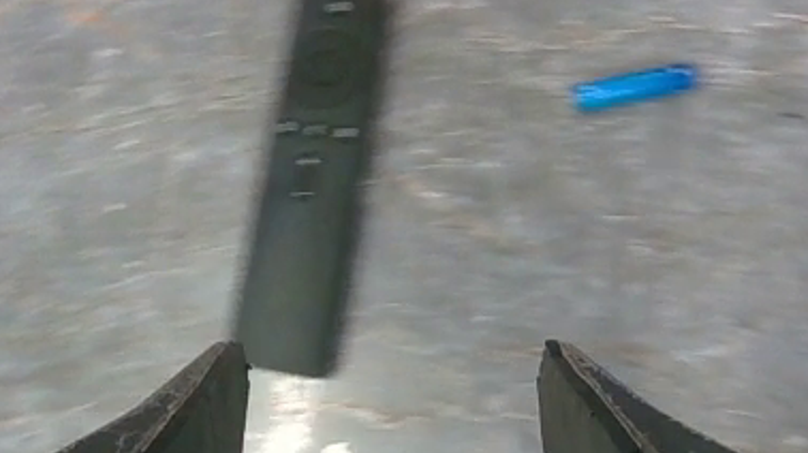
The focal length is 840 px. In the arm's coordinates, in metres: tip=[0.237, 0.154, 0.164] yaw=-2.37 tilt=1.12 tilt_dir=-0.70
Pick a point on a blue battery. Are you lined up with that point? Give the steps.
Blue battery: at (670, 80)
Going straight down, the gripper lands at: (484, 406)
Error right in the picture ~ 0.071 m
Error up in the picture ~ 0.112 m
Picture right, in the arm's axes = (cos(yaw), sin(yaw)) = (cos(-2.37), sin(-2.37)) = (-0.717, -0.697)
Picture up, in the arm's axes = (-sin(yaw), cos(yaw)) = (0.697, -0.717)
Move = error right * picture right + error up * picture up = 0.071 * (-0.717, -0.697) + 0.112 * (0.697, -0.717) = (0.027, -0.130) m
New position = tip + move = (0.237, 0.154) + (0.027, -0.130) = (0.264, 0.024) m
Length of the move = sqrt(0.027**2 + (-0.130)**2) = 0.133 m
Lined up (within 0.02 m)? 0.133 >= 0.02, so no
